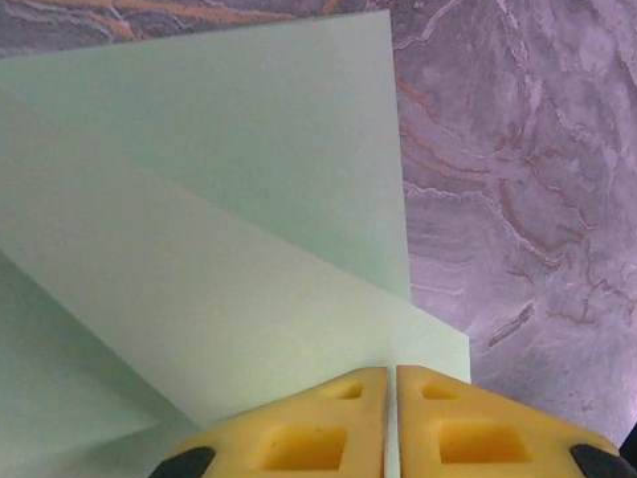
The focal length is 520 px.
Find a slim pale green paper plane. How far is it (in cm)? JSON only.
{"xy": [200, 307], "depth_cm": 6.4}
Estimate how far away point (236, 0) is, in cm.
8.3
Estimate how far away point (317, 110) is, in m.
0.089
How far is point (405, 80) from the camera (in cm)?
11.1
